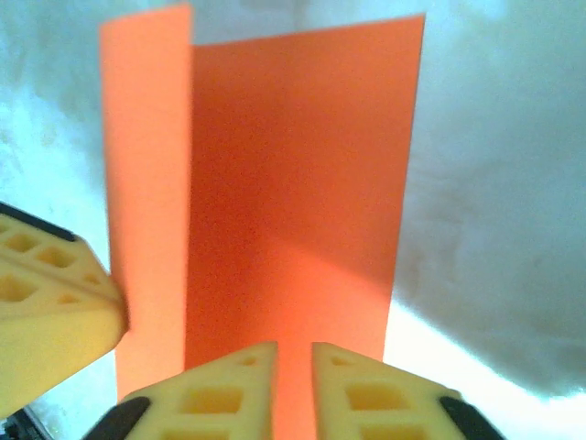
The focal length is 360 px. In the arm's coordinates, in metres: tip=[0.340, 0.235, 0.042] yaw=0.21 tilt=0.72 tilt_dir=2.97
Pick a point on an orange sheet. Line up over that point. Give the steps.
Orange sheet: at (287, 170)
Going straight down, the gripper lands at: (351, 320)
Gap right in the picture: about -0.025 m
Gap up in the picture: about 0.047 m
Picture right, in the arm's axes = (cos(yaw), sin(yaw)) = (cos(0.21), sin(0.21)) = (0.978, 0.208)
Picture up, in the arm's axes = (-sin(yaw), cos(yaw)) = (-0.208, 0.978)
Move = gap right * picture right + gap up * picture up = -0.025 * (0.978, 0.208) + 0.047 * (-0.208, 0.978) = (-0.034, 0.041) m
New position = tip + move = (0.340, 0.235) + (-0.034, 0.041) = (0.306, 0.276) m
Distance to move = sqrt((-0.034)^2 + 0.041^2) = 0.053 m
Lined up before the move (within 0.02 m)? 0.053 >= 0.02, so no
